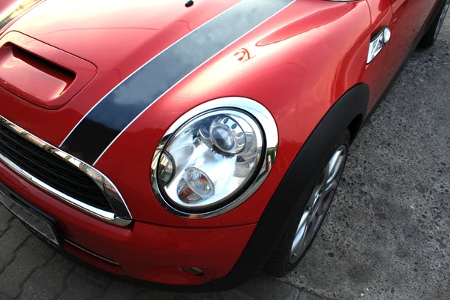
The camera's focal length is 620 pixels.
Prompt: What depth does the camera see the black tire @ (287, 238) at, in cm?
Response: Its depth is about 154.7cm.

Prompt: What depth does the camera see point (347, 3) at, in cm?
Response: Its depth is about 163.4cm.

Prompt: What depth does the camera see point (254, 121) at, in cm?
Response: Its depth is about 138.3cm.

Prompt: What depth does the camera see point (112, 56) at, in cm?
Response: Its depth is about 148.1cm.

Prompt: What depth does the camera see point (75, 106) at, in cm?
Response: Its depth is about 141.6cm.

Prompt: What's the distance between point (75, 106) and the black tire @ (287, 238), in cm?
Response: Somewhere around 61.0cm.

